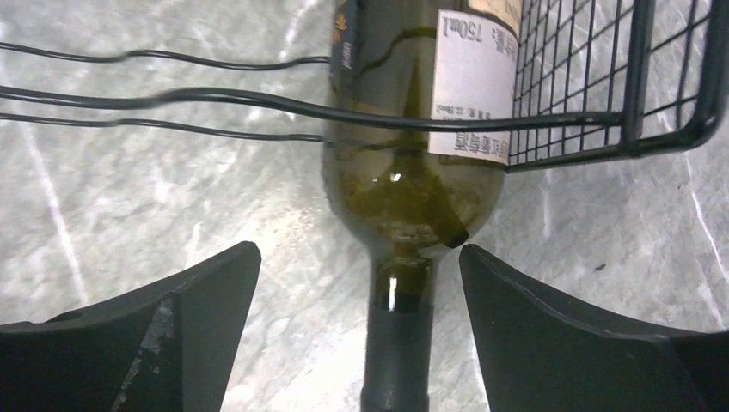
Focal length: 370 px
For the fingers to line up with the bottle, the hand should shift 2 cm right.
